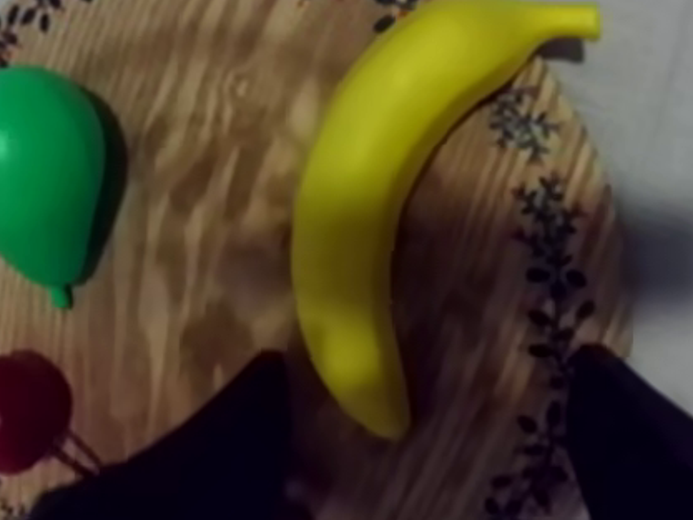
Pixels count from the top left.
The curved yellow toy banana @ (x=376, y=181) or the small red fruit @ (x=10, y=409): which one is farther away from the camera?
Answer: The small red fruit is more distant.
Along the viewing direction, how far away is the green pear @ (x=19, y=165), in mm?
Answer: Roughly 201mm from the viewpoint.
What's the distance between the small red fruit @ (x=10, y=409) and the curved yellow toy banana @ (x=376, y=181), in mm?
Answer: Just about 173mm.
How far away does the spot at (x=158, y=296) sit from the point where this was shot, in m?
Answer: 0.256m from the camera.
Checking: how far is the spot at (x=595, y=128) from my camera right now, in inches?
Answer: Close to 8.4in.
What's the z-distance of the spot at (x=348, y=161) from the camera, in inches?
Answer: 7.7in from the camera.
